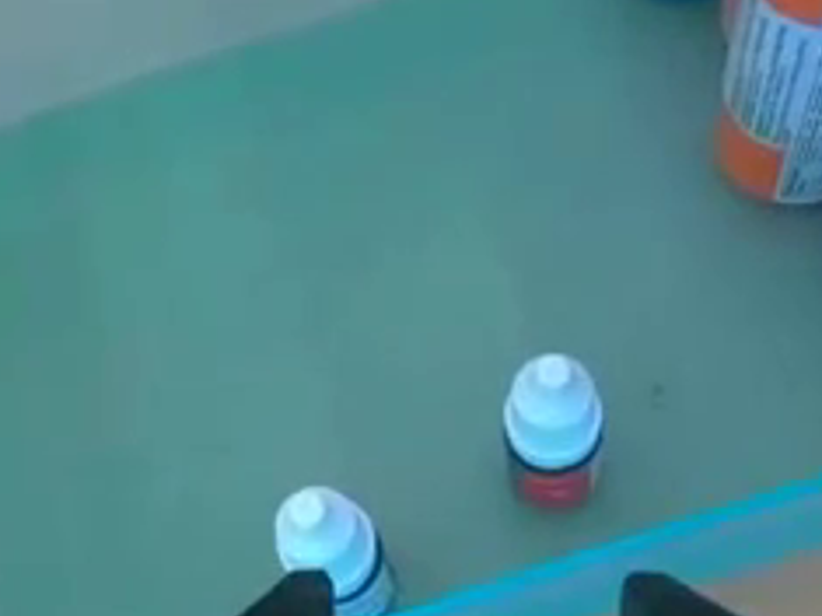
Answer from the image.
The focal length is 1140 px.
The white cap at (550,411) wider than 0.04 meters?
A. No
B. Yes
A. No
Right or left: which way would the white cap at (550,411) need to move to be horizontally centred in the frame?
A. right
B. left
B. left
